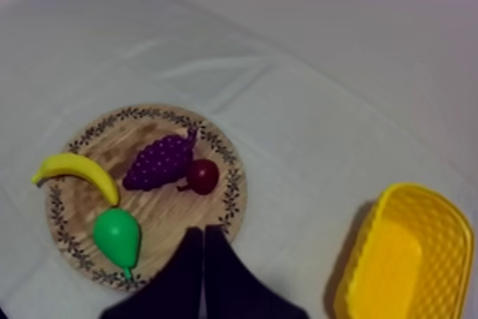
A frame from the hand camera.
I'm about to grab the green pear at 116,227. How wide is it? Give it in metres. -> Approximately 0.071m
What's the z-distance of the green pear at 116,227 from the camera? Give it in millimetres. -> Approximately 396mm
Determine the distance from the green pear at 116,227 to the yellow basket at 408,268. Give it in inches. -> Approximately 16.9in
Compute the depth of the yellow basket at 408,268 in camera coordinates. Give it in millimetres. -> Approximately 431mm
